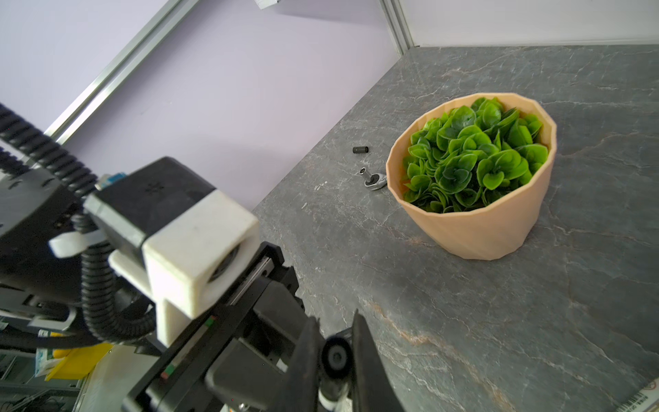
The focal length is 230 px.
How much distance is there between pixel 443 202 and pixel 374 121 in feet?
1.206

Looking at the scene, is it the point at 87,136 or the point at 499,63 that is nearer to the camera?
the point at 499,63

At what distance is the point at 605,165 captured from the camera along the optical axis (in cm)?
24.4

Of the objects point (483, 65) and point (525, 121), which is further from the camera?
point (483, 65)

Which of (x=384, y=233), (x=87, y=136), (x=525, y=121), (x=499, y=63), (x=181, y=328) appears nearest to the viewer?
(x=181, y=328)

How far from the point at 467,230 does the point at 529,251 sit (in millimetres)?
107

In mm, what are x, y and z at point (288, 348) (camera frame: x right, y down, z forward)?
(-24, 77, 126)

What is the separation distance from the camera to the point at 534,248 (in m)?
0.241

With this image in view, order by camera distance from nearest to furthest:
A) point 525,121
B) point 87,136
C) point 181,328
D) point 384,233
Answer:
point 181,328 → point 525,121 → point 384,233 → point 87,136

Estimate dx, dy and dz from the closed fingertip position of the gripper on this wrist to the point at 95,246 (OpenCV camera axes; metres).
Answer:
(-0.097, -0.032, 0.001)

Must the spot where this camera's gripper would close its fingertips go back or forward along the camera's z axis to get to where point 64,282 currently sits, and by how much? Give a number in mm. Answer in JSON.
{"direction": "forward", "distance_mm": 28}

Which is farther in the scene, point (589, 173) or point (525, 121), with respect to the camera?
point (589, 173)

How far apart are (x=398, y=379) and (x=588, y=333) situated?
17.0cm

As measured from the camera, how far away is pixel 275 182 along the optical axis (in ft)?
2.223

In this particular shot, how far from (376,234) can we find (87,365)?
3.029 ft

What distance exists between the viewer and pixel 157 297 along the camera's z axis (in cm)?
8.4

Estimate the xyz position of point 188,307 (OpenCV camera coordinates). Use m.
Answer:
(-0.048, 0.034, 0.076)

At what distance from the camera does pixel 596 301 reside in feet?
0.646

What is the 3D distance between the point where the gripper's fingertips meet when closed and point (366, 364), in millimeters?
30

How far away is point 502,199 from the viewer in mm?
165

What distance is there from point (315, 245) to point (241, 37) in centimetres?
45.7

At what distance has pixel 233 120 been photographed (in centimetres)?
57.0

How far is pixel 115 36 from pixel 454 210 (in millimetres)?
635

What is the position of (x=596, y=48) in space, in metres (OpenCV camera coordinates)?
(0.365, -0.194, 0.320)

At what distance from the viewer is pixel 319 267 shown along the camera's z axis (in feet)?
1.298

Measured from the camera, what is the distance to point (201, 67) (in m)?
0.505

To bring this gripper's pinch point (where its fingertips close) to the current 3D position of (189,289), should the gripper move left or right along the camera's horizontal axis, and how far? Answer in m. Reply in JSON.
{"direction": "left", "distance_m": 0.042}
